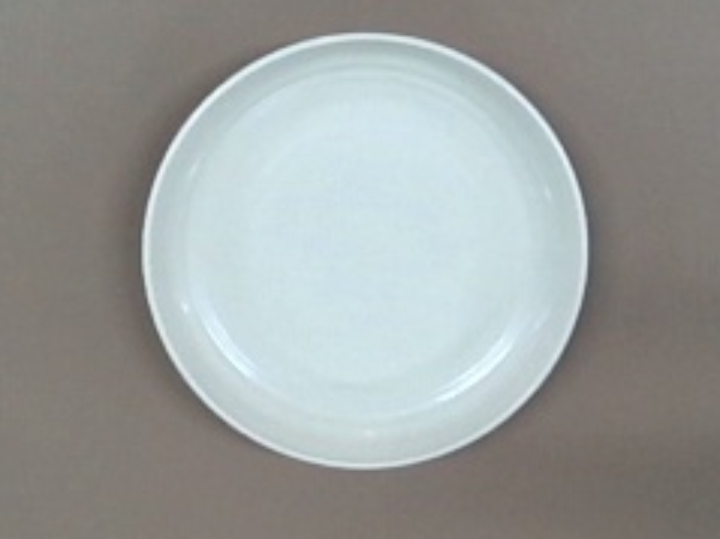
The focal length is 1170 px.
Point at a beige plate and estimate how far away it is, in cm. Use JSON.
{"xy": [366, 248], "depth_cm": 53.8}
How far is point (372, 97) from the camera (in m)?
0.521
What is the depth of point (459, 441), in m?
0.540
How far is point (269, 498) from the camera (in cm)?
56.9
